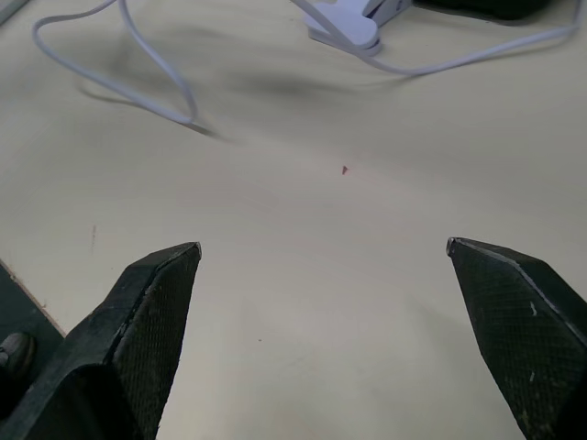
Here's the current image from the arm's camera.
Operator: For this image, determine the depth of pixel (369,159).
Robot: 9.0 inches
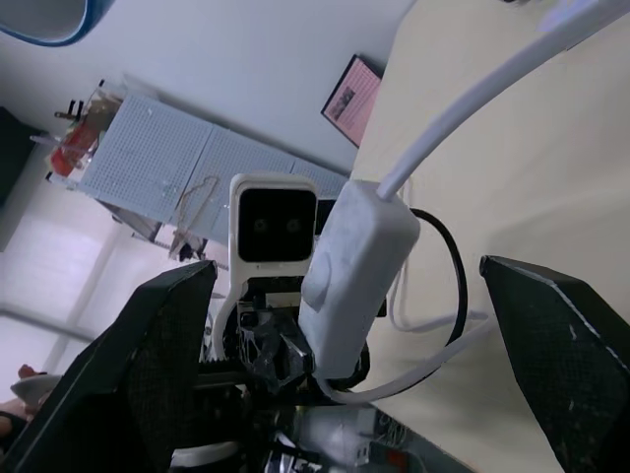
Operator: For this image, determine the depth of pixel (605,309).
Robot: 2.6 inches
